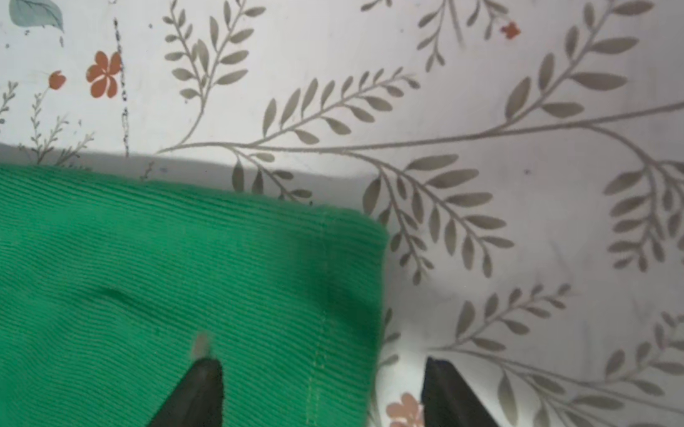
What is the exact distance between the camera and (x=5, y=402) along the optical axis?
0.16 meters

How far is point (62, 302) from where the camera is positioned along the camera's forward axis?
0.15 meters

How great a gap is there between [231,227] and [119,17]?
3.24 inches

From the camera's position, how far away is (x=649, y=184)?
0.10 m

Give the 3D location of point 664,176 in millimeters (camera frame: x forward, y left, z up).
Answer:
(97, -72, 8)

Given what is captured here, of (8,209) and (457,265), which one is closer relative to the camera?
(457,265)

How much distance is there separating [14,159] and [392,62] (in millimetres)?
150

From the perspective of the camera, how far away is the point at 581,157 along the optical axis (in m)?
0.10

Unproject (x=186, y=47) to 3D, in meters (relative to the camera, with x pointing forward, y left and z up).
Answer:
(0.129, 0.051, 0.051)

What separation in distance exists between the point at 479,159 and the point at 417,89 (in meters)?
0.02

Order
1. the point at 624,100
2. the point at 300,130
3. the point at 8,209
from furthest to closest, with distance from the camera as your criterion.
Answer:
1. the point at 8,209
2. the point at 300,130
3. the point at 624,100

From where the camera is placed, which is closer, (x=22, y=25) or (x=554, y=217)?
(x=554, y=217)

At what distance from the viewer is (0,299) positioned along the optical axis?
0.527 ft

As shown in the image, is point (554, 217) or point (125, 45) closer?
point (554, 217)

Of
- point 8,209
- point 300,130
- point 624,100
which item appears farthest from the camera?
point 8,209

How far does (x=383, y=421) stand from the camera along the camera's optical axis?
12.4cm

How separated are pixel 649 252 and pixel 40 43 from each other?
203 mm

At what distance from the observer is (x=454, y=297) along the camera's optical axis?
0.375ft

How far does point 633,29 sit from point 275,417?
5.28 inches

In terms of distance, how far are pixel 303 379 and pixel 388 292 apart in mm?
35

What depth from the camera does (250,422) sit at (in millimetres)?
135

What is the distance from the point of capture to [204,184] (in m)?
0.13

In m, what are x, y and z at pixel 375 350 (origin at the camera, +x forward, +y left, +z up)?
(0.122, -0.009, -0.034)
